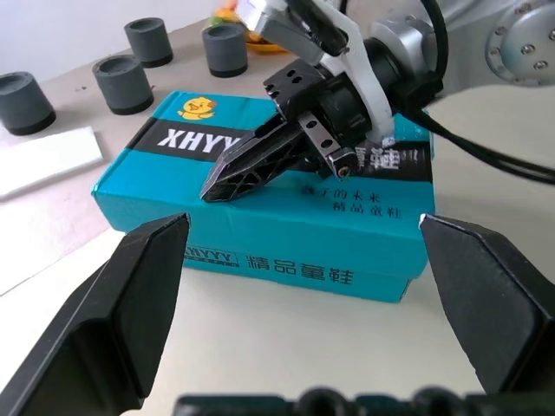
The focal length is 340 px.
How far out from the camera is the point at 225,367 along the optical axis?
23.0 centimetres

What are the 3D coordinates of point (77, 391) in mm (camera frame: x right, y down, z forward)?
(-35, 32, 58)

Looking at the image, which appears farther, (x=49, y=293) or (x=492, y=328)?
(x=49, y=293)

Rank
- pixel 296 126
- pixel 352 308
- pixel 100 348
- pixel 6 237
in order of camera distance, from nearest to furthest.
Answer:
pixel 100 348 → pixel 296 126 → pixel 352 308 → pixel 6 237

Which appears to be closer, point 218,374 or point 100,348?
point 100,348

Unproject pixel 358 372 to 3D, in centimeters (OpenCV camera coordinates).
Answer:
(5.4, 10.8, 22.4)

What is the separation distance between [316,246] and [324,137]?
0.074 m

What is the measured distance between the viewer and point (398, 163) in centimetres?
23.9

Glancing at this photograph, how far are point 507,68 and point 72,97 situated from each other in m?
0.557

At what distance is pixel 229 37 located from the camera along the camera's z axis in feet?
1.511

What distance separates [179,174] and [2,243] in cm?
22.5

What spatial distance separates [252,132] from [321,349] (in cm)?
15.5

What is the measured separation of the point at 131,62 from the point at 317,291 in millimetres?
388

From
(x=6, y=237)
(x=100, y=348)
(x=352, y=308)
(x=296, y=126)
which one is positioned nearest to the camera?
(x=100, y=348)

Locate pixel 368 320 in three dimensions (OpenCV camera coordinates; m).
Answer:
(0.067, 0.081, 0.247)

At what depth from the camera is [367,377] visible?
222 mm

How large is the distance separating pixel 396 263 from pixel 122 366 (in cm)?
18.5

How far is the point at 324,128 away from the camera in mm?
187

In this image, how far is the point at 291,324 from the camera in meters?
0.249

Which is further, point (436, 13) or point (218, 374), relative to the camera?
point (218, 374)

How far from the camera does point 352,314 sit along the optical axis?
0.824 ft

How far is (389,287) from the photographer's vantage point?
240 millimetres

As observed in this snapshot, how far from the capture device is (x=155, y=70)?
542 mm
